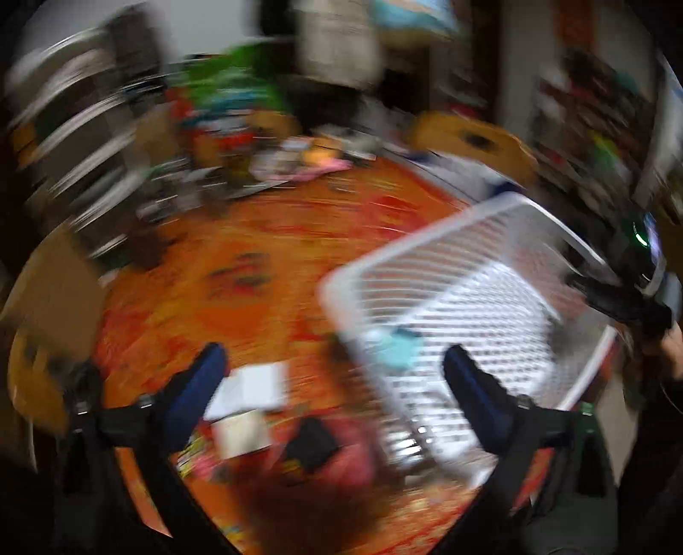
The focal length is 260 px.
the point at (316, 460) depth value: 0.192 meters
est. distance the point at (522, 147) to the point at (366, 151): 0.460 meters
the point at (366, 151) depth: 0.671 meters
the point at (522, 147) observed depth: 0.533 meters
